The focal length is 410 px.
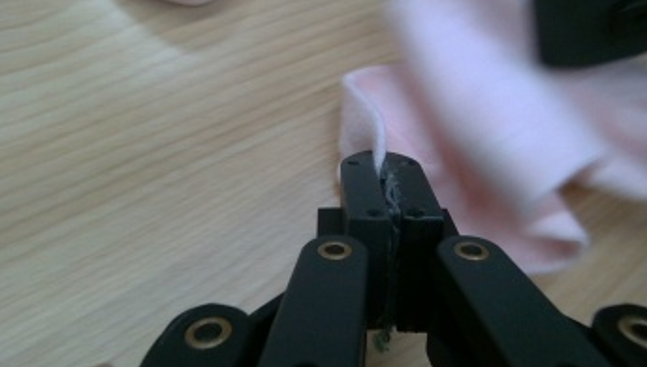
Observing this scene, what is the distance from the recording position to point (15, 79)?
0.12 metres

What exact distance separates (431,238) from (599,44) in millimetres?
70

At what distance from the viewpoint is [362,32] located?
15.0 cm

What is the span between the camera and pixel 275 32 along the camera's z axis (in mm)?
144

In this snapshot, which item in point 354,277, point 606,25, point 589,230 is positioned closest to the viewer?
point 354,277

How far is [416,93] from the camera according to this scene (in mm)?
114

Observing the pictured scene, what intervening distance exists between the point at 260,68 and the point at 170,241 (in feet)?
0.21

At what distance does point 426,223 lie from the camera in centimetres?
7.4

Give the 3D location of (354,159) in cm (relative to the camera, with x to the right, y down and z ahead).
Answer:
(0.7, -0.6, 9.7)

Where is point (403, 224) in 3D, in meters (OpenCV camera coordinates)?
(0.015, 0.008, 0.075)

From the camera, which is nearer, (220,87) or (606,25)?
(606,25)

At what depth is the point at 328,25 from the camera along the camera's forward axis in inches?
5.87

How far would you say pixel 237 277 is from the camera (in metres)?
0.10

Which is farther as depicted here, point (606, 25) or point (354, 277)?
point (606, 25)

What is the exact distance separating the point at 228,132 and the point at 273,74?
2.8cm

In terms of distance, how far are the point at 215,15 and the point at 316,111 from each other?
0.05 metres

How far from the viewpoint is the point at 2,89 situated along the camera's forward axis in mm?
118

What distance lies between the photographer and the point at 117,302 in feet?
0.31

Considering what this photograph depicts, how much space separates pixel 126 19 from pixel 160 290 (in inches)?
3.74

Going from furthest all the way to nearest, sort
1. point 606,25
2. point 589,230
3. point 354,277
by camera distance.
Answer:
point 589,230 → point 606,25 → point 354,277

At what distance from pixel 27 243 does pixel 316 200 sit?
7.0 cm

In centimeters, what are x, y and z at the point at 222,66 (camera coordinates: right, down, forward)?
(-3.3, -3.8, 13.3)

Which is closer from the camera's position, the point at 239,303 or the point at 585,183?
the point at 239,303
